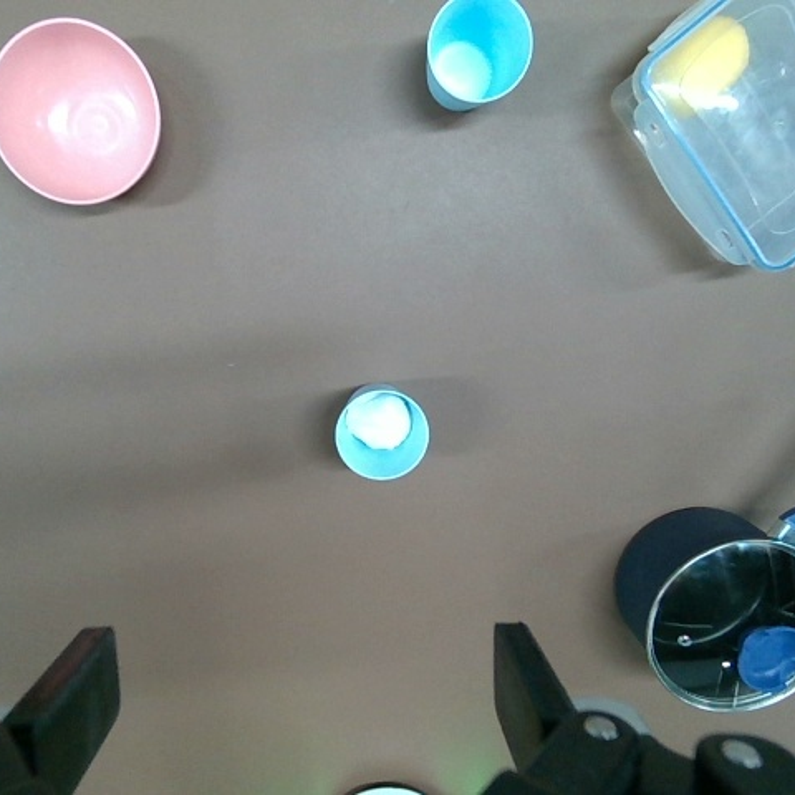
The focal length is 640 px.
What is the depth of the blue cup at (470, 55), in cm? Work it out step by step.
Actual size ≈ 8.3 cm
Opposite edges: (428, 55), (530, 55)
Apparent size = 530 - 428 = 102 px
Distance from the camera = focal length · actual size / apparent size = 640 · 8.3 / 102 = 52.1 cm
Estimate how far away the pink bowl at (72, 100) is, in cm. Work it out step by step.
Actual size ≈ 13.3 cm
Opposite edges: (12, 171), (132, 52)
Apparent size = √((132 - 12)² + (171 - 52)²) = 169 px
Distance from the camera = focal length · actual size / apparent size = 640 · 13.3 / 169 = 50.4 cm
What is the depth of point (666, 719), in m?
0.680
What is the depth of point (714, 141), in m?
0.502
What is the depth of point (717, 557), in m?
0.584
